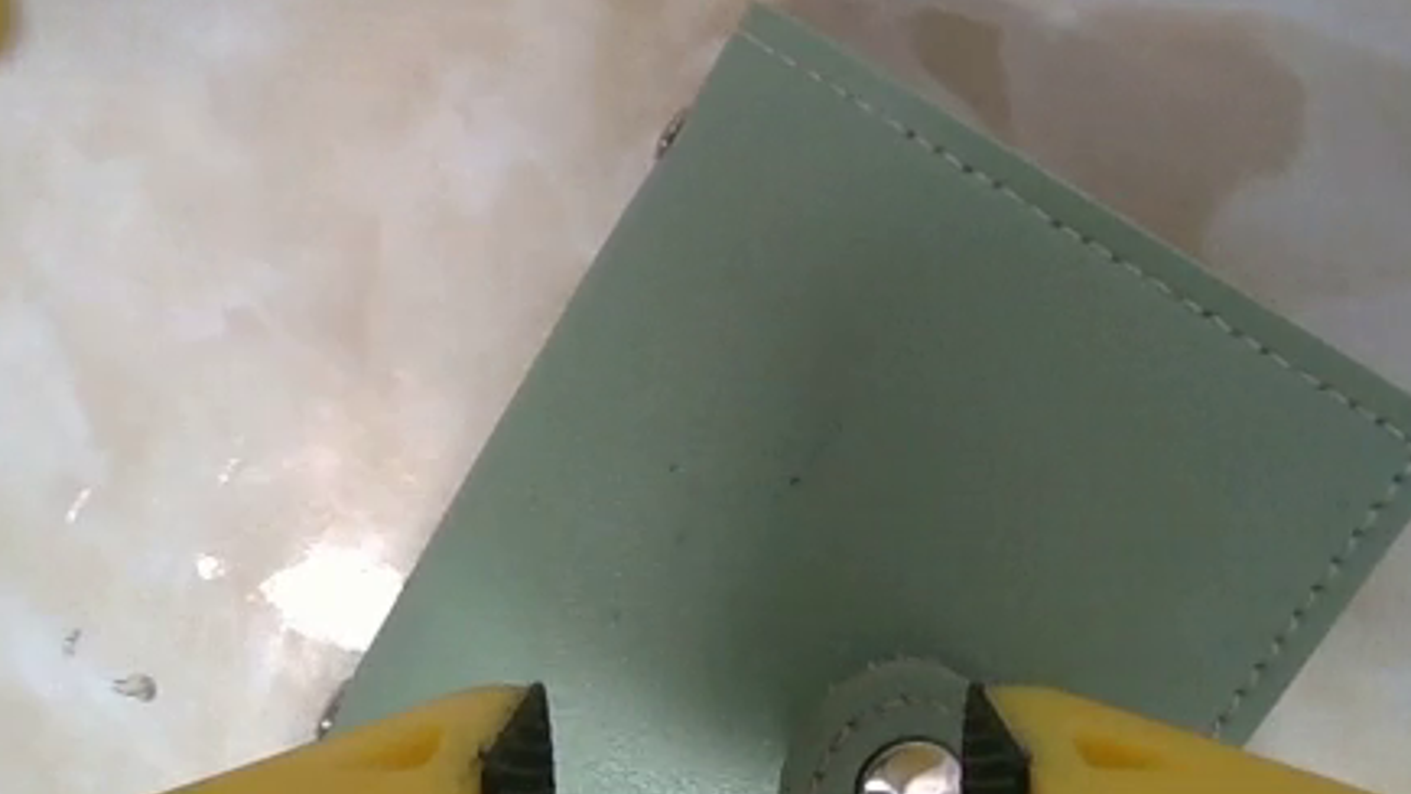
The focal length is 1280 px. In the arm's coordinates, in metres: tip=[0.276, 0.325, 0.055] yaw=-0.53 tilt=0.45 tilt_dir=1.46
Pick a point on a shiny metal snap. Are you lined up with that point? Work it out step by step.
Shiny metal snap: at (908, 785)
Going straight down, the gripper lands at: (800, 657)
Offset right in the picture ≈ 0.010 m
Offset up in the picture ≈ -0.011 m
Picture right, in the arm's axes = (cos(yaw), sin(yaw)) = (cos(-0.53), sin(-0.53)) = (0.863, -0.506)
Picture up, in the arm's axes = (-sin(yaw), cos(yaw)) = (0.506, 0.863)
Move = offset right · picture right + offset up · picture up = 0.010 · (0.863, -0.506) + (-0.011) · (0.506, 0.863) = (0.003, -0.015) m
Target = tip + move = (0.276, 0.325) + (0.003, -0.015) = (0.279, 0.310) m
Distance to move = √(0.003² + (-0.015)²) = 0.015 m
Lined up (within 0.02 m)? 0.015 < 0.02, so yes
